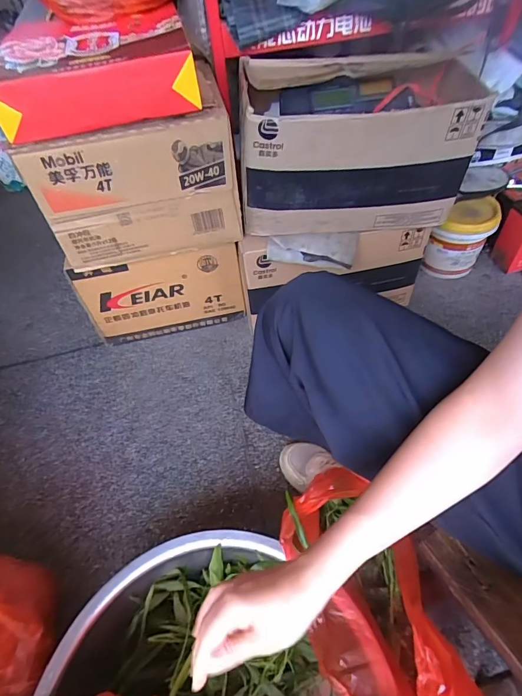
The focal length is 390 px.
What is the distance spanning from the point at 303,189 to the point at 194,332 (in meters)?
0.453

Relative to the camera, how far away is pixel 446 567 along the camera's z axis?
1.537 ft

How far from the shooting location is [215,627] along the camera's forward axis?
33.9 cm

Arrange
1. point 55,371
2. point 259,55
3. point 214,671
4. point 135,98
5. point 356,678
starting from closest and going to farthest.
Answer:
point 214,671 → point 356,678 → point 135,98 → point 259,55 → point 55,371

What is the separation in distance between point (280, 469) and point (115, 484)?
0.318 meters

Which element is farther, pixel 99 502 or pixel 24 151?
pixel 99 502

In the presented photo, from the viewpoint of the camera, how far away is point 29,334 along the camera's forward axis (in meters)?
1.025

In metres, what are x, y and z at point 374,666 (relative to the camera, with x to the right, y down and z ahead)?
(0.132, 0.370, 0.458)

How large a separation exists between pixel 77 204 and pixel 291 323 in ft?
1.621

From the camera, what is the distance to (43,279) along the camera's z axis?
1156mm

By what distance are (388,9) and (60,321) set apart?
3.186ft

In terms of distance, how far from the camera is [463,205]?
0.948 m

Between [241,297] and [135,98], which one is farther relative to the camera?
[241,297]

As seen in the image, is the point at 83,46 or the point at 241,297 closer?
the point at 83,46

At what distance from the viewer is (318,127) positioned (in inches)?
23.68

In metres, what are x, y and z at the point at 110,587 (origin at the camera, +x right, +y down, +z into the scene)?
(-0.207, 0.329, 0.542)

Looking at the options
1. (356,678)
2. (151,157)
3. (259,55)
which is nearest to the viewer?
(356,678)

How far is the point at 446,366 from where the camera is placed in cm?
40.0

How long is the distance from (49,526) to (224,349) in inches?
19.61

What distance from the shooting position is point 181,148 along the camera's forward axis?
2.131 ft

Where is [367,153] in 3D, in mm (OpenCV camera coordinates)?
(171, -313, 636)

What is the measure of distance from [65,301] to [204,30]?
2.398ft

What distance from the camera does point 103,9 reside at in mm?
650
